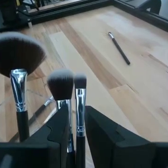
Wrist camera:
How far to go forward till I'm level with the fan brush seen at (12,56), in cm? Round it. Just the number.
6

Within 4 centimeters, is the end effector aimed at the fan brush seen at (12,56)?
no

